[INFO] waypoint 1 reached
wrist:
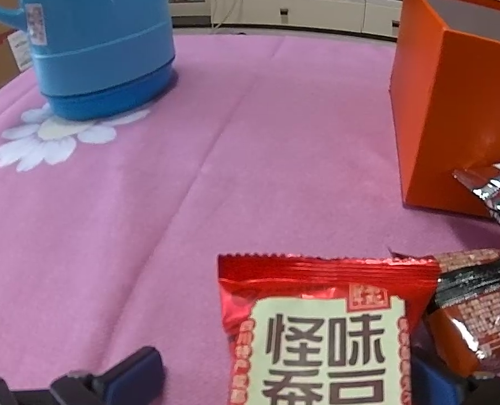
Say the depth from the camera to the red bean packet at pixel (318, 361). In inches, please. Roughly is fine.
5 in
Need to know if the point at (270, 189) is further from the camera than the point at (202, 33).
nope
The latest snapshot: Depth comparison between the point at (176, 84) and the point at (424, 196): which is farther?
the point at (176, 84)
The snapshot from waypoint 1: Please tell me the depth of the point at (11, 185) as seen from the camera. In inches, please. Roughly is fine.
10 in
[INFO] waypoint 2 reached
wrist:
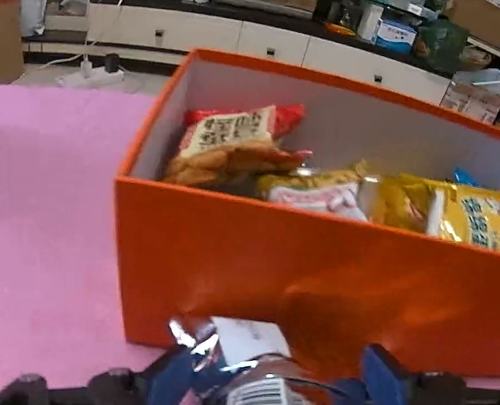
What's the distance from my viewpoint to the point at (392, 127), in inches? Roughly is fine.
11 in
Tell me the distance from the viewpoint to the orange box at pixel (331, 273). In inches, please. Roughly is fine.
6 in
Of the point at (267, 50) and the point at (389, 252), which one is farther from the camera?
the point at (267, 50)
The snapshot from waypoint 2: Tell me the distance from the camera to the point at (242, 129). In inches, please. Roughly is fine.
10 in
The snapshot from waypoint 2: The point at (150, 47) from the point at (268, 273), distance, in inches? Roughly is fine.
55 in
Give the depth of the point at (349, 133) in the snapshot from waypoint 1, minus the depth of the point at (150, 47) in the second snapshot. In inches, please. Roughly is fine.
-43 in
